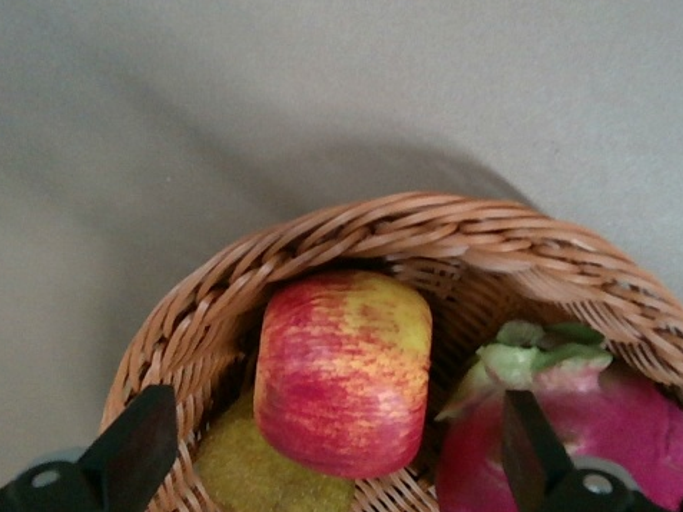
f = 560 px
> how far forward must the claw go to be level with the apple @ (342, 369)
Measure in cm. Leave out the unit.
1.0
